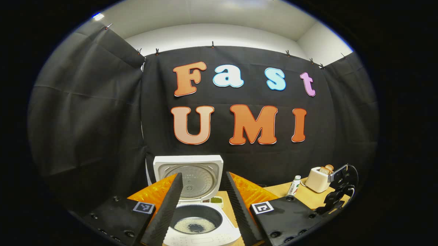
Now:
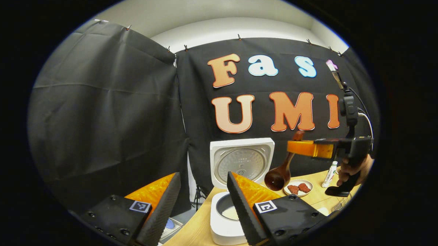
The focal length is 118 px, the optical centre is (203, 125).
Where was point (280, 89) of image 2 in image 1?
[242, 101]
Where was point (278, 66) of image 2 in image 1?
[245, 78]
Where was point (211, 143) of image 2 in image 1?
[156, 158]
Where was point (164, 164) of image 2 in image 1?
[120, 171]
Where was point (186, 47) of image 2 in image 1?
[157, 51]
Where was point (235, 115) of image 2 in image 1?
[193, 126]
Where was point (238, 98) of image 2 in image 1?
[197, 109]
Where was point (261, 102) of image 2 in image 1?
[221, 114]
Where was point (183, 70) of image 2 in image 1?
[149, 75]
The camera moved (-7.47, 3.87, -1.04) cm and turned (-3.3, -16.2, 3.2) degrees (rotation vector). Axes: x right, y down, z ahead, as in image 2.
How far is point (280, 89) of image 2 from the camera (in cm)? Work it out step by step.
Same point in image 1: (242, 101)
Lens distortion: too large to triangulate
Depth by eye ≈ 70.4 cm
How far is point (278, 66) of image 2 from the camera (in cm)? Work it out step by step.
Same point in image 1: (245, 78)
Lens distortion: too large to triangulate
Depth by eye ≈ 69.1 cm
